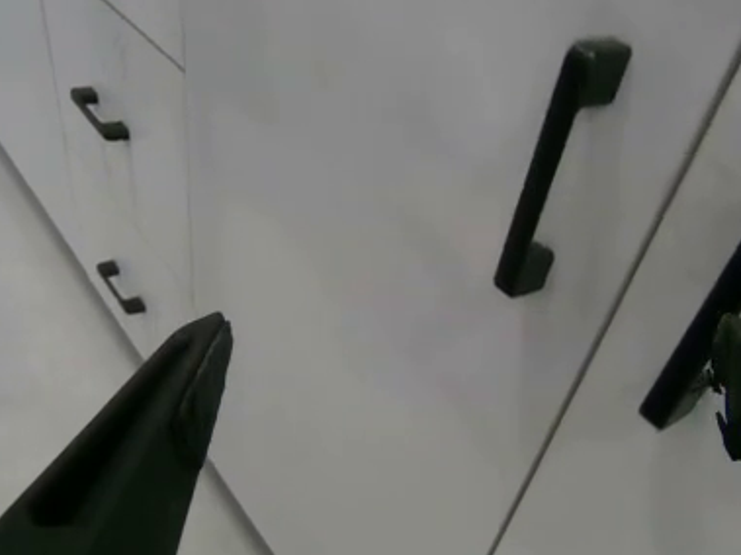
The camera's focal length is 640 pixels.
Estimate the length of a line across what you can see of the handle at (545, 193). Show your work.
True size ~ 9.4 cm
Endpoints: (508, 293), (605, 37)
Size in pixels = sqrt((605 - 508)**2 + (293 - 37)**2) = 274 px
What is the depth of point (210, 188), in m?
0.496
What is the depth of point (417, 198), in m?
0.304
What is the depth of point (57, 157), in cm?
84.6
